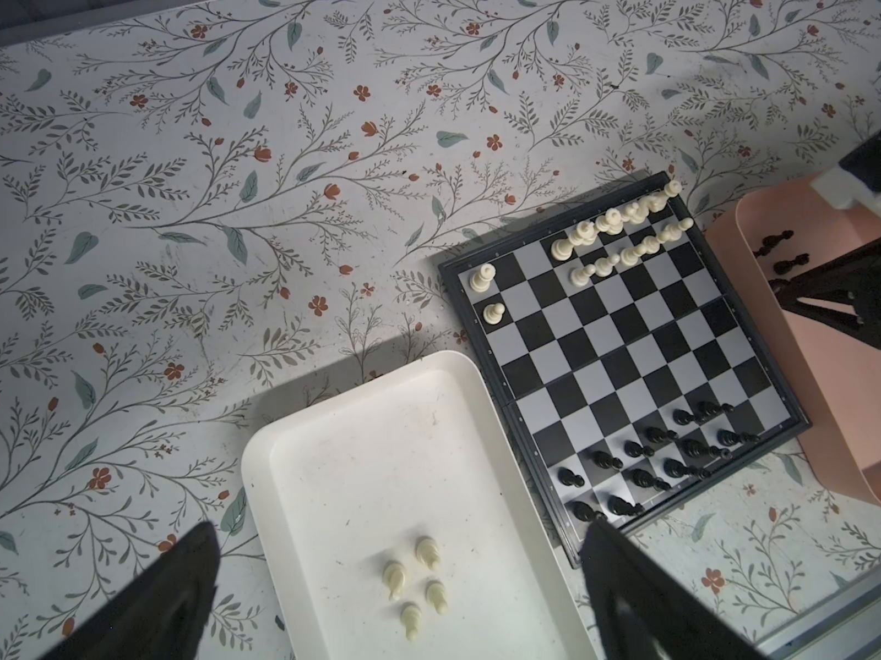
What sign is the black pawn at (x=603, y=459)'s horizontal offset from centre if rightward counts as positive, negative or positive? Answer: positive
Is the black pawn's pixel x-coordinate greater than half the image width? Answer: yes
